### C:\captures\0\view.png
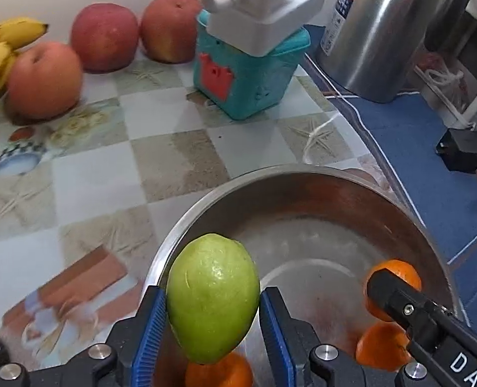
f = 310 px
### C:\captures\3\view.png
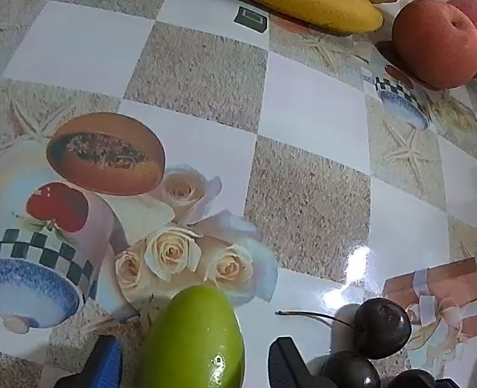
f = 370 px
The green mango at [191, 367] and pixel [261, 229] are 7.5 centimetres apart.
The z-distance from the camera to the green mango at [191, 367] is 10.3 centimetres.
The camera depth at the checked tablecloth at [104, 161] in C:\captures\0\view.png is 22.2 centimetres.
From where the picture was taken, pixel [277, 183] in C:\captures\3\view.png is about 17.5 centimetres away.
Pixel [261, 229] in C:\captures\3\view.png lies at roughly 16.4 centimetres from the camera.
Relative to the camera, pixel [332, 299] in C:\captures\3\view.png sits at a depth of 16.2 centimetres.
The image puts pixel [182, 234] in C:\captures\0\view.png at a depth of 17.2 centimetres.
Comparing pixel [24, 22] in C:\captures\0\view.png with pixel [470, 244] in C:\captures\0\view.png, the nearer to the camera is pixel [24, 22] in C:\captures\0\view.png.
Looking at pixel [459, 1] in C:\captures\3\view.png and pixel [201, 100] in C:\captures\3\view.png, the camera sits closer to pixel [201, 100] in C:\captures\3\view.png.
